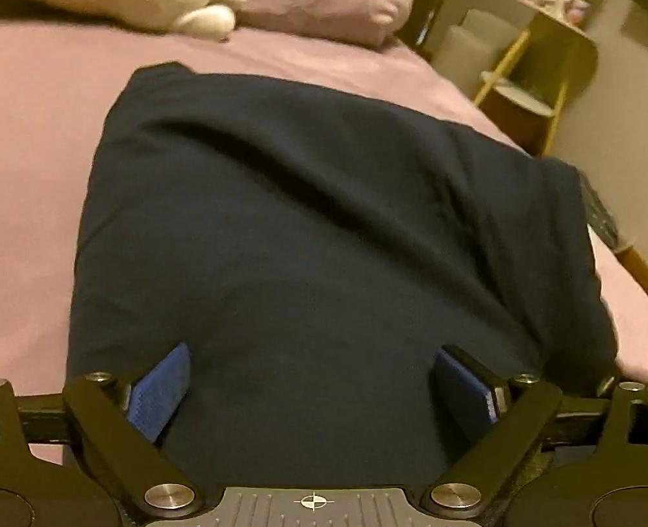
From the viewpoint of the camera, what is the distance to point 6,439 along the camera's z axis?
67mm

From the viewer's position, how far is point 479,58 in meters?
2.03

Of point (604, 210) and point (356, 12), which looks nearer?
point (356, 12)

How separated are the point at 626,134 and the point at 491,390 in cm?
210.0

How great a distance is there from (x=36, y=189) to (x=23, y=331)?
0.413 ft

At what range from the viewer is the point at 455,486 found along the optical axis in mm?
65

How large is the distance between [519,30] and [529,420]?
2.42 metres

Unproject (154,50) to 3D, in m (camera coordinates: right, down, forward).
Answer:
(-0.211, -0.264, 0.540)

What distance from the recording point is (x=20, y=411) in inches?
3.18

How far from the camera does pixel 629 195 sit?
5.620ft

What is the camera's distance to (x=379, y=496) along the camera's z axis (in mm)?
64

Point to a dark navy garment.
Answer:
(311,231)

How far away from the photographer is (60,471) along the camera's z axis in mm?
62

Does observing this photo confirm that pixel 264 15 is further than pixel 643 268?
No

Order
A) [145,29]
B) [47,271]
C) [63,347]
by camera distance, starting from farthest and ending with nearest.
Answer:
[145,29] → [47,271] → [63,347]

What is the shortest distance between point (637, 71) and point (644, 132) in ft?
0.90

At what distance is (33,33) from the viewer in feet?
1.61

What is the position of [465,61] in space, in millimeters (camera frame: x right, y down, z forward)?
(671, -940, 2074)
